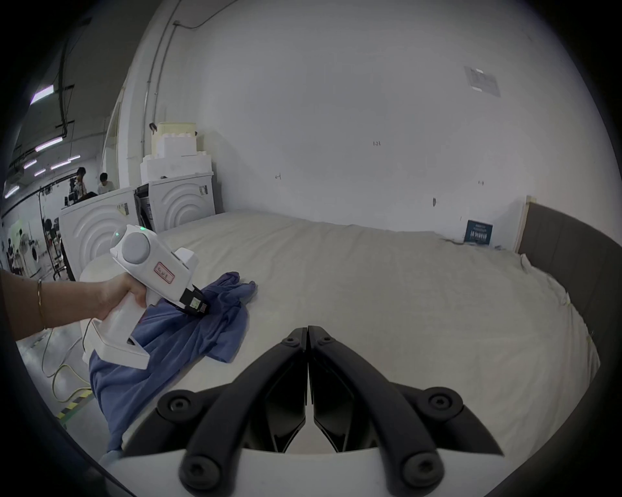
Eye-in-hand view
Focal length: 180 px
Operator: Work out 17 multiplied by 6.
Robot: 17 multiplied by 6 is 102.
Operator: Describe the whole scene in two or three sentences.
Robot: A large bed covered with a pale, wrinkled sheet stands against a plain white wall, with a dark headboard on the right and a small dark teal item near the far edge. On the left, a person's hand grips a white device over a crumpled blue cloth. White machines resembling washers, ceiling lights and people can be seen in the background on the left.
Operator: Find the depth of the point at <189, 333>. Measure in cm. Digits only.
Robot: 26.6
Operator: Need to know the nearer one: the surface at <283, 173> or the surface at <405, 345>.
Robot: surface at <405, 345>
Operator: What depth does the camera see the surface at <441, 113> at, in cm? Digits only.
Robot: 61.7
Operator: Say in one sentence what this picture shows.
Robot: A wrist-camera view shows a black gripper over a bed with a pale sheet, while a hand at the left holds a white handheld device against a blue cloth.
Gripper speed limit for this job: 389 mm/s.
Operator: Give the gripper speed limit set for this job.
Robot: 389 mm/s
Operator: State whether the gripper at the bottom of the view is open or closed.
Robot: The gripper is closed, with its tips together.
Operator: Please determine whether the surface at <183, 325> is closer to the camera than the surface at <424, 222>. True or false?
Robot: true
